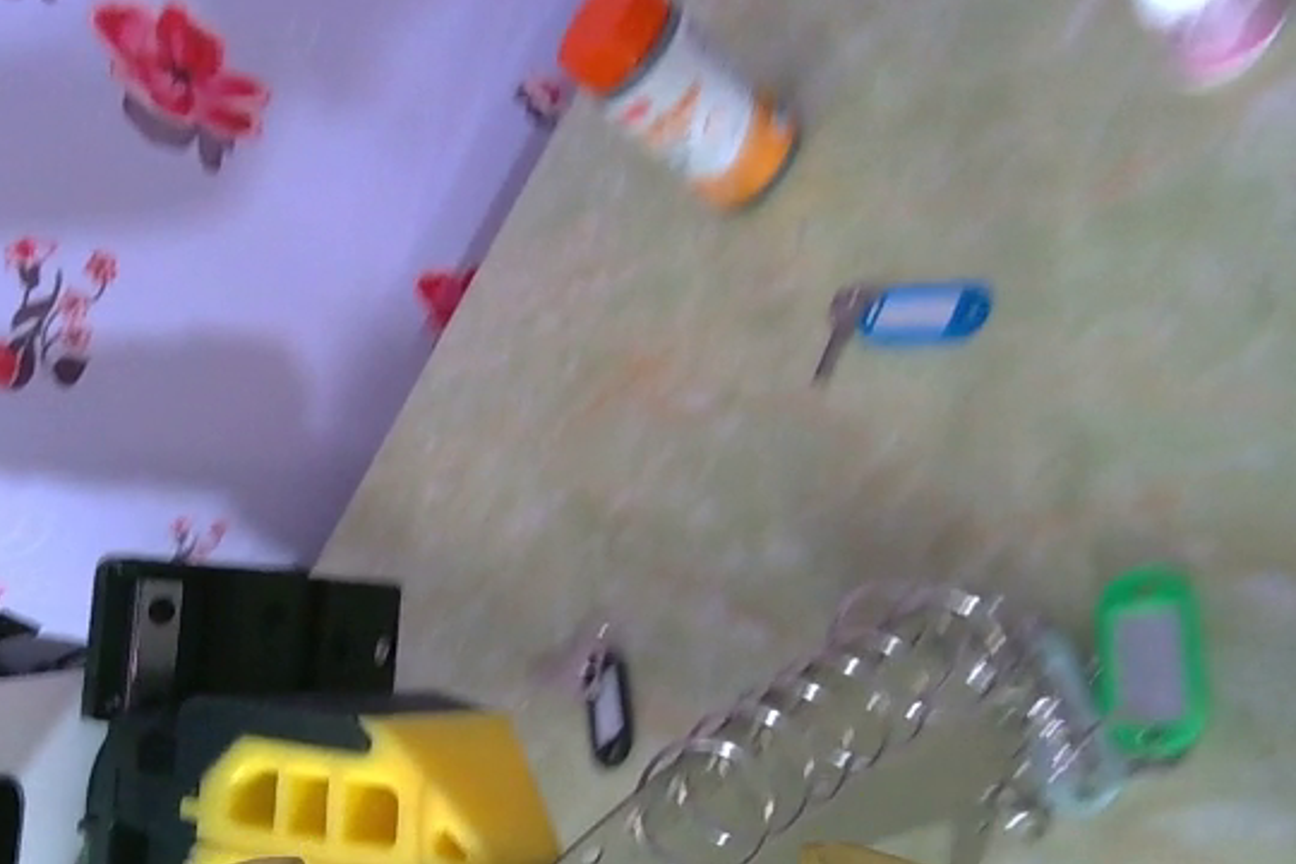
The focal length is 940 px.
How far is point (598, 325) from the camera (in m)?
0.506
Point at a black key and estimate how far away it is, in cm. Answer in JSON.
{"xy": [606, 709], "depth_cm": 36.8}
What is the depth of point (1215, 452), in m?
0.237
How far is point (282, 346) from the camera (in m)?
0.710
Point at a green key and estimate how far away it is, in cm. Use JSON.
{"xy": [1148, 663], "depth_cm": 22.7}
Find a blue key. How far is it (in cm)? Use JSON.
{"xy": [913, 315], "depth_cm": 32.9}
